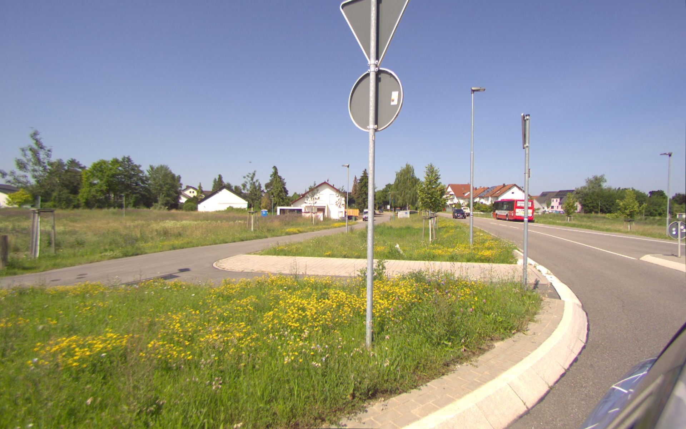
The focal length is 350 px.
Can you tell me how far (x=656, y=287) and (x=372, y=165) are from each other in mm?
7867

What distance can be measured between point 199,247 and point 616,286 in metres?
14.4

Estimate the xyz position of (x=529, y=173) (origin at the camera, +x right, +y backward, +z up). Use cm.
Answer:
(324, -601, 60)

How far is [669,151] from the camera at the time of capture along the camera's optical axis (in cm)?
2194

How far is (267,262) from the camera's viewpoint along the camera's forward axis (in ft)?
36.6

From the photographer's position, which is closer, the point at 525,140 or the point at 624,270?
the point at 525,140

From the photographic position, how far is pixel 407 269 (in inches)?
382

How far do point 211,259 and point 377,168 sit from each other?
9.76 meters

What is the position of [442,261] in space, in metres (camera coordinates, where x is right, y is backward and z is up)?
(3.26, -11.15, -1.55)

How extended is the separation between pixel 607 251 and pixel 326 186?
6683cm

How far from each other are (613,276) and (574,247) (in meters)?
8.23

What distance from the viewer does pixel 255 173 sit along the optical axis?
26.4m

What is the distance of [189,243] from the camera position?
659 inches

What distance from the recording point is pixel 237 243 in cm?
1800

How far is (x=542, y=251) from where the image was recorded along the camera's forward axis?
14.7m

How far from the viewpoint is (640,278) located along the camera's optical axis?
867cm

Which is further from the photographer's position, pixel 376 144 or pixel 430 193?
pixel 430 193

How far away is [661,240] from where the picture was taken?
19.2 m

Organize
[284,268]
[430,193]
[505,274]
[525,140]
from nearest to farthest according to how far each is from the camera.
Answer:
[525,140], [505,274], [284,268], [430,193]

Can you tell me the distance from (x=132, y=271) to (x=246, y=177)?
658 inches

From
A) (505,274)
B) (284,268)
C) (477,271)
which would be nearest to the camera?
(505,274)

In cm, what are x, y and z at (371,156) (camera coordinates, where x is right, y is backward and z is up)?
(33, -351, 51)

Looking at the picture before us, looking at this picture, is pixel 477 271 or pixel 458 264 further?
pixel 458 264
